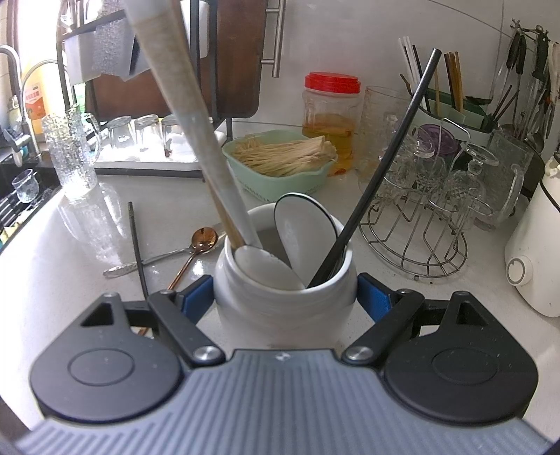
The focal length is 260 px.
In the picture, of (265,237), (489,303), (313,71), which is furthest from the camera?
(313,71)

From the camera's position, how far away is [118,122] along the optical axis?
1.374 feet

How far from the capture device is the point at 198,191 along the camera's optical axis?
385 millimetres

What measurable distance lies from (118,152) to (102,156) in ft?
0.129

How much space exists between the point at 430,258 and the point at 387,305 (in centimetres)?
23.9

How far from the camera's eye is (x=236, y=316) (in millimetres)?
110

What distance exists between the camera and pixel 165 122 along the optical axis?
1.311 feet

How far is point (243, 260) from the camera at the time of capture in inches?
4.16

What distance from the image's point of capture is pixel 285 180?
0.305m

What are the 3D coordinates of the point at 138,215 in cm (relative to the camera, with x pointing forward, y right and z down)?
(33.4, -21.1, 0.0)

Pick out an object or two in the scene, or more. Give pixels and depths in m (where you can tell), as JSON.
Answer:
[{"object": "red-lidded jar", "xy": [331, 116], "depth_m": 0.393}, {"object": "thin black stick", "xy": [137, 245], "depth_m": 0.281}, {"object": "copper spoon", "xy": [203, 238], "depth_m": 0.295}, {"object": "white ceramic jar", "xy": [284, 308], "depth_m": 0.102}, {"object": "long white ladle", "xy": [196, 123]}, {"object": "white soup spoon", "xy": [305, 228], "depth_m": 0.135}]

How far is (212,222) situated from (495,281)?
40.3 cm

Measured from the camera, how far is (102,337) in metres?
0.053

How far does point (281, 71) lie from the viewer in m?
0.430

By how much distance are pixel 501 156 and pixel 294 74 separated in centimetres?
38.2

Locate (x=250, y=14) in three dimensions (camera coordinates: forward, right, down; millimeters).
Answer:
(338, -56, -341)

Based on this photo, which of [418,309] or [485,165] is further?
[485,165]

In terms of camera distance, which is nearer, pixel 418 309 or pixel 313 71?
pixel 418 309
